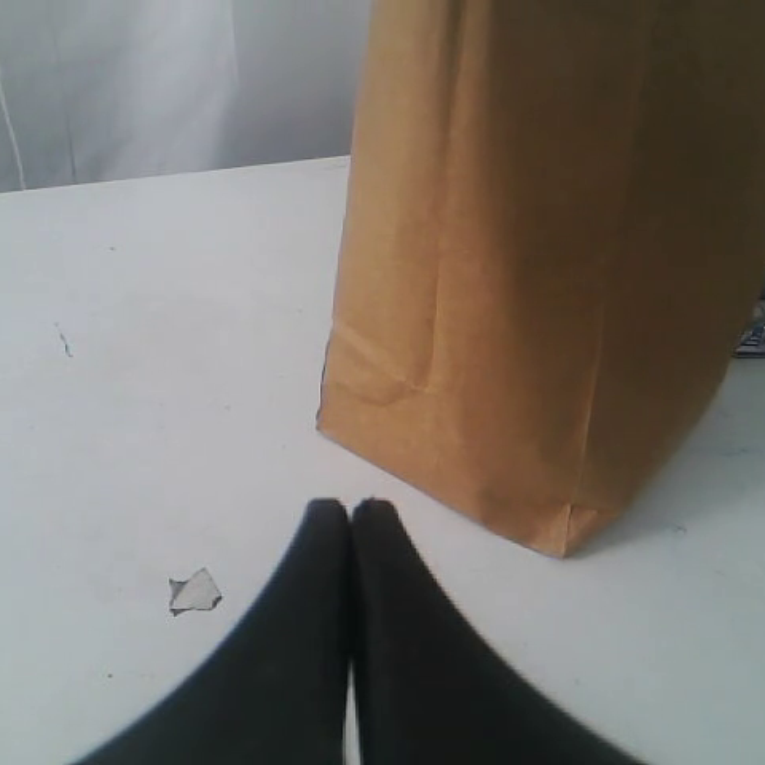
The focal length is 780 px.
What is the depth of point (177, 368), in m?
0.45
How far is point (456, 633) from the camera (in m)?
0.08
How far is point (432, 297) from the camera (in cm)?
29.8
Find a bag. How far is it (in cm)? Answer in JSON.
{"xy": [566, 239], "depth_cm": 26.6}
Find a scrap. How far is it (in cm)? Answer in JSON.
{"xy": [195, 590], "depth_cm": 31.5}
